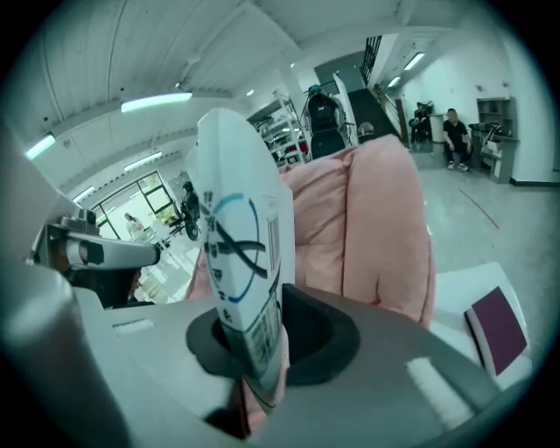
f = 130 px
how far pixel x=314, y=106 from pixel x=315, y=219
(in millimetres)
1286 mm
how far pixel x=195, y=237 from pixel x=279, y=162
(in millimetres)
2656 mm
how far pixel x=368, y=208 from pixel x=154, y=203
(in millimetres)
6539 mm
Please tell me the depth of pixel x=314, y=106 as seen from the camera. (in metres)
1.00 m
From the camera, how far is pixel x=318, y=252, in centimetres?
34 cm
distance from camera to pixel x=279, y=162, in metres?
2.83 m
